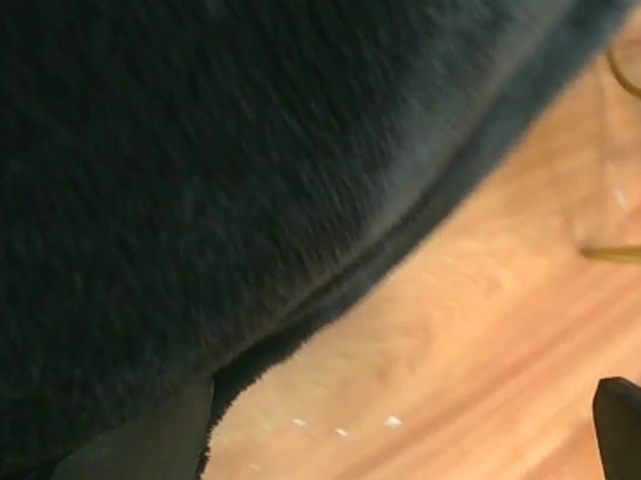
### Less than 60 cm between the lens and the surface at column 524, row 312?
yes

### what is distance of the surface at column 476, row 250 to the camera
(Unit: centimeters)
32.3 cm

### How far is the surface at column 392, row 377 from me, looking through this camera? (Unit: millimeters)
299 mm

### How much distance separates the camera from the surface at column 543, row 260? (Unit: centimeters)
34.4 cm

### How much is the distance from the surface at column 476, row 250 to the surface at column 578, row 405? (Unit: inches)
4.4 in

